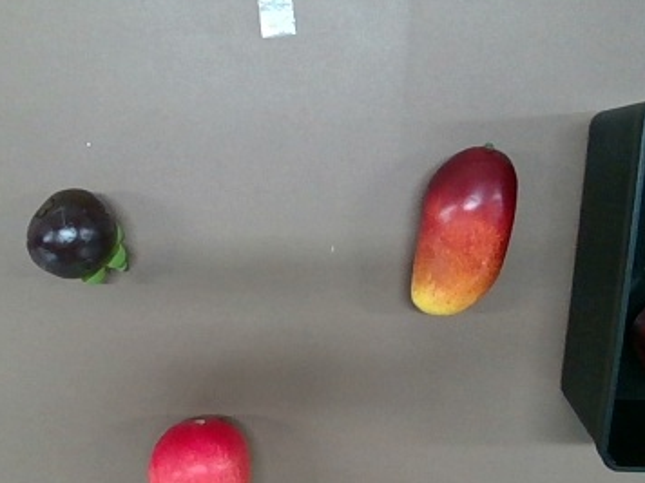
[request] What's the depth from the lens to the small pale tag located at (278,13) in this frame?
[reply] About 49.0 cm
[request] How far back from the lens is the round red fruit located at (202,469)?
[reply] About 48.5 cm
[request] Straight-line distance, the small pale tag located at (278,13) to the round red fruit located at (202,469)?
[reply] About 32.3 cm
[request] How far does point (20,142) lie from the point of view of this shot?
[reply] About 49.8 cm
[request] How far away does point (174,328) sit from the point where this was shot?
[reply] About 52.8 cm
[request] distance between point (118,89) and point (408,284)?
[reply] About 25.3 cm
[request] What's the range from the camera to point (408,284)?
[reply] About 52.9 cm
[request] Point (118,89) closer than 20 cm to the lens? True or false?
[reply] False
